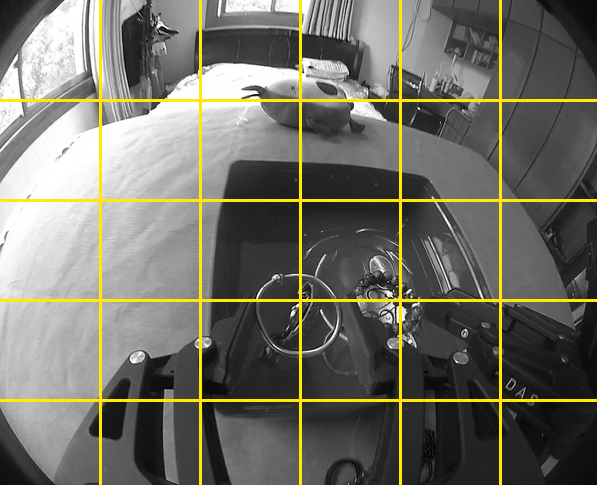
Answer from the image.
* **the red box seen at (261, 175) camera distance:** 0.238 metres
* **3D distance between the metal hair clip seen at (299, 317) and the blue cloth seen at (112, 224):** 0.263 metres
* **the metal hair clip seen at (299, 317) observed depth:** 0.180 metres
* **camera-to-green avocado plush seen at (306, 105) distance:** 0.360 metres
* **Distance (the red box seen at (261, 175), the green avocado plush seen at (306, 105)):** 0.223 metres
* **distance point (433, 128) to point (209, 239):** 2.318 metres
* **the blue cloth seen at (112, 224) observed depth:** 0.225 metres
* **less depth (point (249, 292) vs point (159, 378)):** Point (159, 378)
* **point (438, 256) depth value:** 0.248 metres
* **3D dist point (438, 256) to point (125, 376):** 0.305 metres
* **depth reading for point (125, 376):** 0.050 metres
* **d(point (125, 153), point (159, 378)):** 0.445 metres
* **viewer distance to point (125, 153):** 0.320 metres
